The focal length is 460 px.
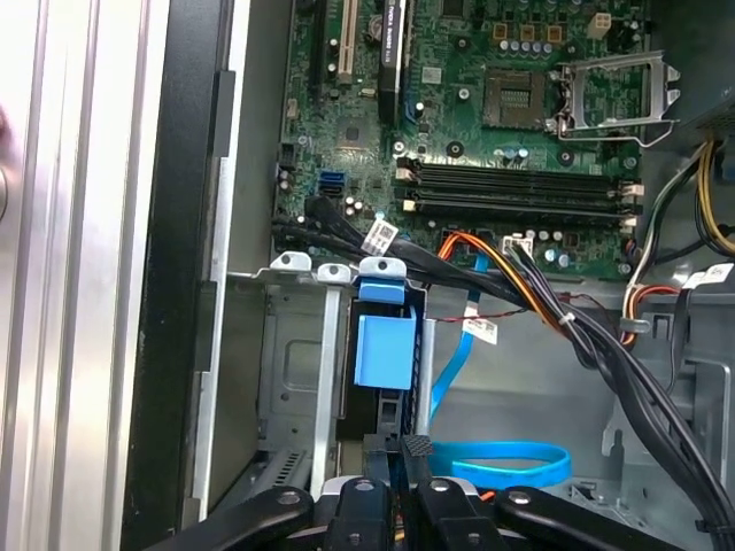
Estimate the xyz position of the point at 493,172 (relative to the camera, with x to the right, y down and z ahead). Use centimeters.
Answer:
(8.6, -7.2, 30.4)

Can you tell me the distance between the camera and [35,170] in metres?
0.342

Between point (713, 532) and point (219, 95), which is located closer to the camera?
point (219, 95)

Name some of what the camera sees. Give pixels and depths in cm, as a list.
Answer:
- grey sheet-metal drive cage (292, 366): 32.3 cm

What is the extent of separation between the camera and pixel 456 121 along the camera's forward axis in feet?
1.021

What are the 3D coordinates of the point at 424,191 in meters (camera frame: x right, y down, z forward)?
(0.040, -0.060, 0.304)

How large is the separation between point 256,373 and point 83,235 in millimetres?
170

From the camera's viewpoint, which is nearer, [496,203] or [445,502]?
[445,502]

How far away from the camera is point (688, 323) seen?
241 mm

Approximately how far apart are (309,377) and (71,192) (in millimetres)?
227

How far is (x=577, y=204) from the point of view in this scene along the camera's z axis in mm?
298

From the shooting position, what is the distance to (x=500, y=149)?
0.309 metres

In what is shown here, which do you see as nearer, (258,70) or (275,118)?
(258,70)

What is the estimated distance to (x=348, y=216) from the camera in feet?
1.014

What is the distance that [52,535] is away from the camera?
331 millimetres

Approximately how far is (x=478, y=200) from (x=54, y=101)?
0.325 meters

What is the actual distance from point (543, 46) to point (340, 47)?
0.139m

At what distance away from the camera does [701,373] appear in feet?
0.966
